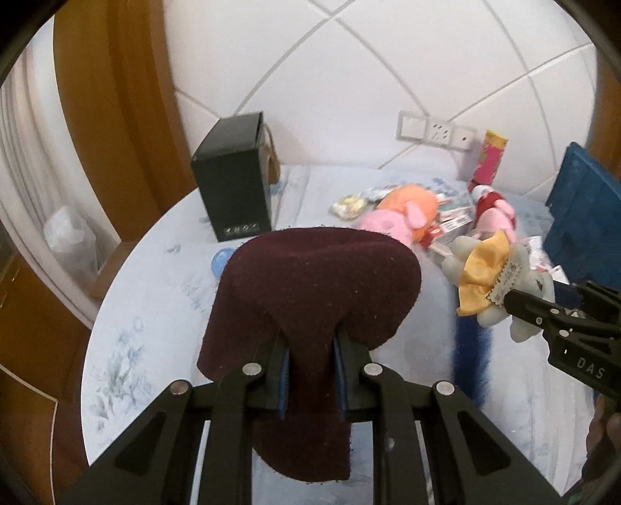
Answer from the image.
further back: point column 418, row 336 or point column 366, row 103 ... Point column 366, row 103
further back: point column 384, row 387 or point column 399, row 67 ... Point column 399, row 67
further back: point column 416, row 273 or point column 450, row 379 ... Point column 450, row 379
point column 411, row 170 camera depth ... 63.9 cm
